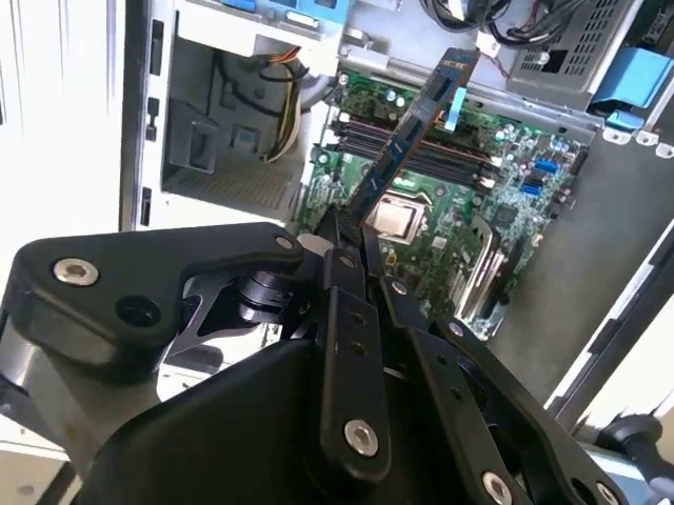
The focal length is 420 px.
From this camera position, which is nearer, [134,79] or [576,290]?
[134,79]

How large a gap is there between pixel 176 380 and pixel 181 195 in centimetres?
14.4

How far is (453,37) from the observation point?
0.363 meters

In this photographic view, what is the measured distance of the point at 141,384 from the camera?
2.63 inches

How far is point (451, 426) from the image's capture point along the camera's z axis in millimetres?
72

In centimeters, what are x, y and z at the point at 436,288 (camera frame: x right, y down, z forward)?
(10.7, 3.9, 44.3)

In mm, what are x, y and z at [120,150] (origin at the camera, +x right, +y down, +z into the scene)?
(-124, -58, 239)

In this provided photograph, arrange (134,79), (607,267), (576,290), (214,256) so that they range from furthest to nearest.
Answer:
(576,290) > (607,267) > (134,79) > (214,256)

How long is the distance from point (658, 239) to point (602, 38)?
0.462 ft

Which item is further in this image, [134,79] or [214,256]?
[134,79]

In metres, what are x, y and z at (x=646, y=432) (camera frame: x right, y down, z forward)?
(0.417, 0.244, 0.554)

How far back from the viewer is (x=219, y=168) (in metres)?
0.338

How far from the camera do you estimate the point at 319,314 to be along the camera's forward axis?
0.310ft

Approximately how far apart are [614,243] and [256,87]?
0.331 m

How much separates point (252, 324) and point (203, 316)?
0.60 inches

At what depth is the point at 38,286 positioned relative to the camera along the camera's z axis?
6.2 centimetres

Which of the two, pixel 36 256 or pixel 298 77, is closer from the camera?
pixel 36 256

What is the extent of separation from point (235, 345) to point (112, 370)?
262 millimetres

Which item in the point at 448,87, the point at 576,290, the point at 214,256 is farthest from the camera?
the point at 576,290

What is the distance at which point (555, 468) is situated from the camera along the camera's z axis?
3.12 inches

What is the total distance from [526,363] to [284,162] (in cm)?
30.6

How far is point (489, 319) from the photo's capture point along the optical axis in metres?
0.471

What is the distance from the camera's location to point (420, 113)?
16.0 cm
